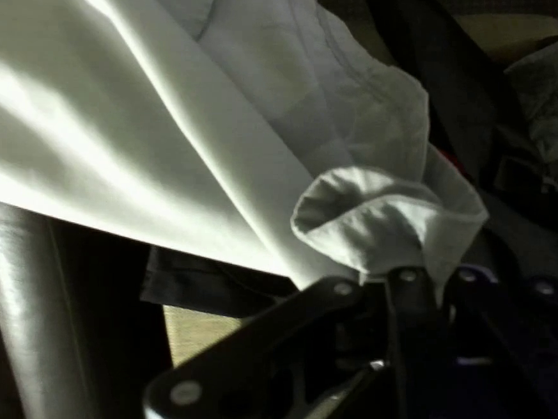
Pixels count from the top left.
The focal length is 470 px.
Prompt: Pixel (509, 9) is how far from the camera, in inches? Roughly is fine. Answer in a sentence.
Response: In camera coordinates, pixel (509, 9) has a depth of 33 in.

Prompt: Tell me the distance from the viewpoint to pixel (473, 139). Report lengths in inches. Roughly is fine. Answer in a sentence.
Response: Pixel (473, 139) sits 25 in from the camera.

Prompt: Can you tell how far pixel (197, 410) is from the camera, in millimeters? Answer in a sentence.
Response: Pixel (197, 410) is at a depth of 84 mm.

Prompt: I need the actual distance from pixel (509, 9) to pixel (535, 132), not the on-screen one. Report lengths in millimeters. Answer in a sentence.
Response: Pixel (535, 132) lies at a distance from pixel (509, 9) of about 272 mm.

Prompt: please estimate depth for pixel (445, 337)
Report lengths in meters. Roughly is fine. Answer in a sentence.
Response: In this image, the depth of pixel (445, 337) is roughly 0.09 m.

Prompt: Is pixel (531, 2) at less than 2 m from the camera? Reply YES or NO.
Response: YES

